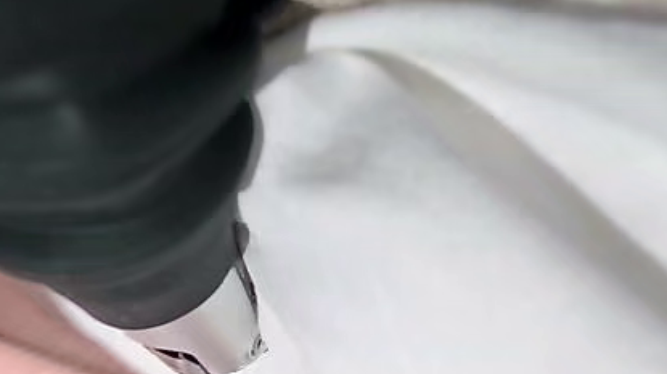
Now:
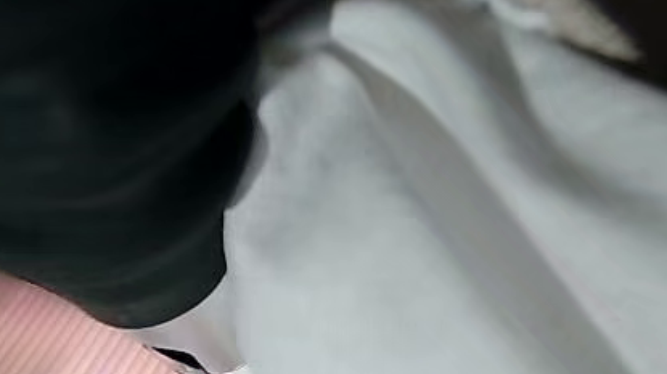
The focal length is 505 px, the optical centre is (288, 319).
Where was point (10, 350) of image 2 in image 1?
out of view
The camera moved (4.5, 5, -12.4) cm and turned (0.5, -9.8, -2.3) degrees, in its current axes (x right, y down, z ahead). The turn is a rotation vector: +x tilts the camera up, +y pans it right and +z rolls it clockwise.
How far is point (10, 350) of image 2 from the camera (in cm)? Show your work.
Same point in image 1: out of view, so can't triangulate
Depth ≈ 175.8 cm
